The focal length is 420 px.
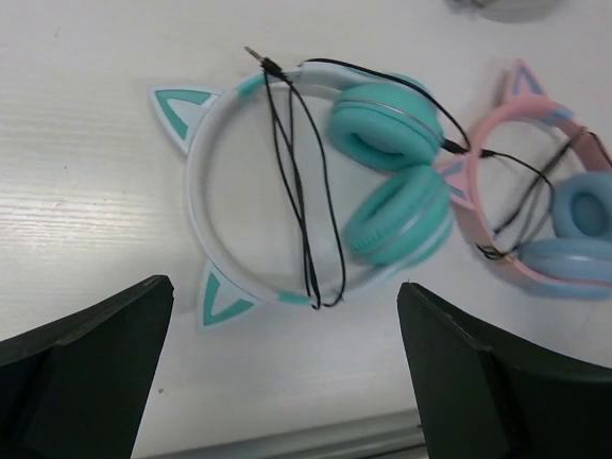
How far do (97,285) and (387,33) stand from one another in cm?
32.1

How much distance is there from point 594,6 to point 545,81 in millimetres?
133

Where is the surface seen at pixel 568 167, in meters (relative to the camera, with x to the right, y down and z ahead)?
(0.286, -0.068, 0.457)

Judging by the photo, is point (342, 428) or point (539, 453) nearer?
point (539, 453)

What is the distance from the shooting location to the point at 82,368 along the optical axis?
90 millimetres

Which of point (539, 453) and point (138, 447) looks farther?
point (138, 447)

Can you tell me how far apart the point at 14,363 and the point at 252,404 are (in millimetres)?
266

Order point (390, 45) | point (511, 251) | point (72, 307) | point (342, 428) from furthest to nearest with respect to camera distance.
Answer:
point (511, 251) > point (390, 45) > point (342, 428) > point (72, 307)

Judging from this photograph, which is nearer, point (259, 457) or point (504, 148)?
point (259, 457)

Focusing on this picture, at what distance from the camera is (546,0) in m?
0.408

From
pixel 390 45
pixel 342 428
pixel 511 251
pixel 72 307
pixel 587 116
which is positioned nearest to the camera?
pixel 72 307

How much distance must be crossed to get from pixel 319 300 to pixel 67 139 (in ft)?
0.681

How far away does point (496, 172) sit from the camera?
423mm

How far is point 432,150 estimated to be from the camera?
12.10 inches

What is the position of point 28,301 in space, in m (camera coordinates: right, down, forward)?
(-0.177, 0.046, 0.260)

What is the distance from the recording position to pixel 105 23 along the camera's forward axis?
0.946 ft

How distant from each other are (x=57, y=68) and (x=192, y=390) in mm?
239

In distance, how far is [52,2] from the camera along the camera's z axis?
276 mm

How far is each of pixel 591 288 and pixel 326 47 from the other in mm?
320

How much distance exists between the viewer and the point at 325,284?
1.127ft

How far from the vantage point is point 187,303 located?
0.981ft

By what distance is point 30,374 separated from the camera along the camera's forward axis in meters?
0.072

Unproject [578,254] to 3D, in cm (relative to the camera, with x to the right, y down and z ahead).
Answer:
(24.6, 2.3, 37.6)
